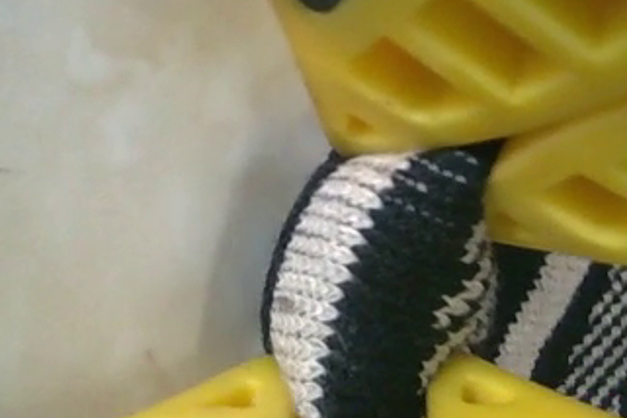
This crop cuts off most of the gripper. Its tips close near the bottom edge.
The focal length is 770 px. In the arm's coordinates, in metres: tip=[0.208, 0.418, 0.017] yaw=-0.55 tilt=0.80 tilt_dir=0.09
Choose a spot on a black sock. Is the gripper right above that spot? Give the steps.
Black sock: at (372, 295)
Spot straight below the gripper: (298, 376)
Gap right in the image ≈ -0.009 m (measured parallel to the ground, though from here the point appears right of the landing spot)
Gap up in the image ≈ 0.017 m
Image right, in the arm's axes = (cos(yaw), sin(yaw)) = (cos(-0.55), sin(-0.55)) = (0.853, -0.523)
Image up, in the arm's axes = (-sin(yaw), cos(yaw)) = (0.523, 0.853)
Move = gap right × image right + gap up × image up = -0.009 × (0.853, -0.523) + 0.017 × (0.523, 0.853) = (0.001, 0.019) m
Goal = tip + move = (0.208, 0.418) + (0.001, 0.019) = (0.209, 0.437) m
Distance to move = √(0.001² + 0.019²) = 0.019 m
Lined up (within 0.02 m)? 0.019 < 0.02, so yes
